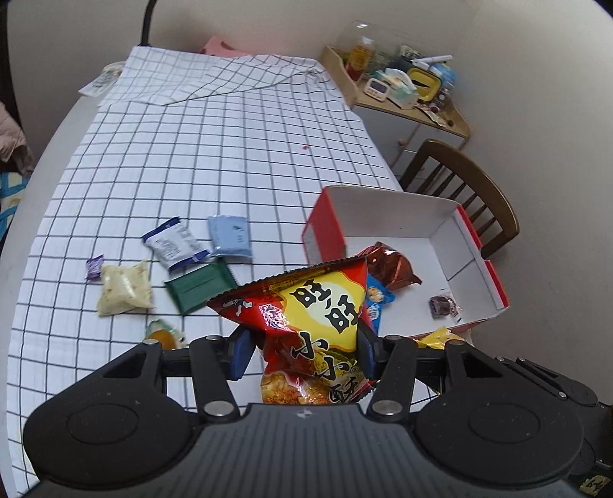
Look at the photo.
- Could you estimate how far the spot at pixel (490, 102) is from the camera?
- Roughly 34.3 in.
- the spot at pixel (360, 128) vs the spot at pixel (221, 402), which is further away
- It would be the spot at pixel (360, 128).
- How far off is the spot at pixel (432, 37) from whoever took this picture?
- I'd estimate 34.8 in.
- how far the spot at pixel (360, 128) from the spot at pixel (239, 97)
- Looks like 13.4 in.
- farther from camera: the spot at pixel (207, 138) or the spot at pixel (172, 418)?
- I'd go with the spot at pixel (207, 138).
